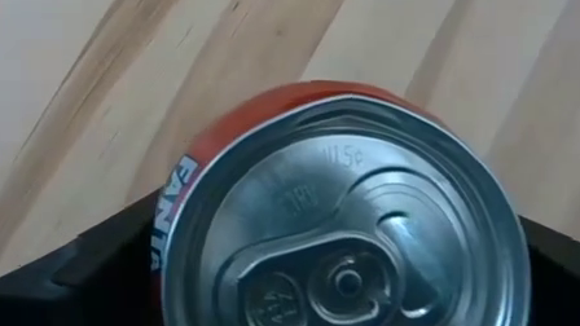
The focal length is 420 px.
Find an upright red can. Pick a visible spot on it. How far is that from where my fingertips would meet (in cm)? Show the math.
Where the fingertips would meet: pixel (311, 204), depth ≈ 11.0 cm
Upright red can: pixel (337, 233), depth ≈ 7.1 cm
Ahead = object depth − fingertip depth = 7.1 − 11.0 = -3.9 cm
Right of the fingertips ≈ 0.1 cm
Down from the fingertips ≈ -0.2 cm
Total distance = √(ahead² + right² + down²) = √((-3.9)² + 0.1² + (-0.2)²) = 3.9 cm
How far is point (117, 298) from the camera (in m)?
0.069
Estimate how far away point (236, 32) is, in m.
0.184
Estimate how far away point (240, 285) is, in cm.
7.0
